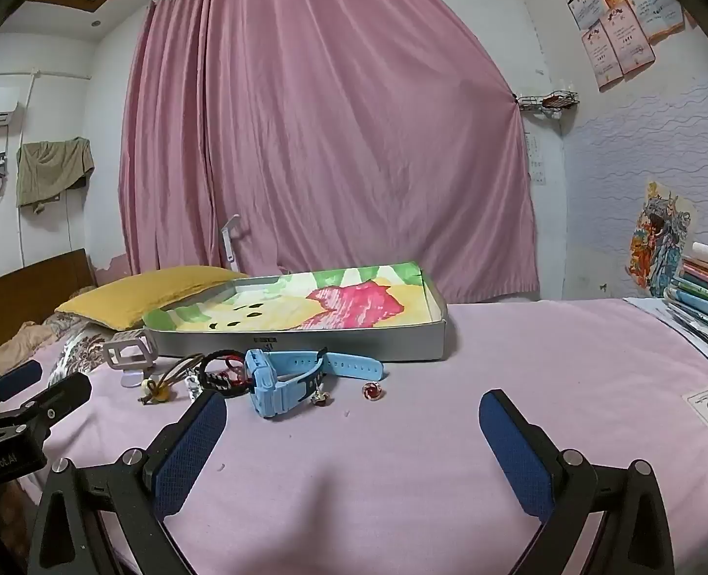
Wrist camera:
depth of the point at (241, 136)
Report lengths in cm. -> 139.4 cm
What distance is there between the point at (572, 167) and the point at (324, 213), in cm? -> 126.5 cm
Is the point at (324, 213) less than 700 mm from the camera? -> nope
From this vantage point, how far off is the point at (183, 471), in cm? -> 6.6 cm
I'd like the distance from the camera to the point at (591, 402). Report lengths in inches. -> 6.3 in
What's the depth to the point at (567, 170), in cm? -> 113.6 cm
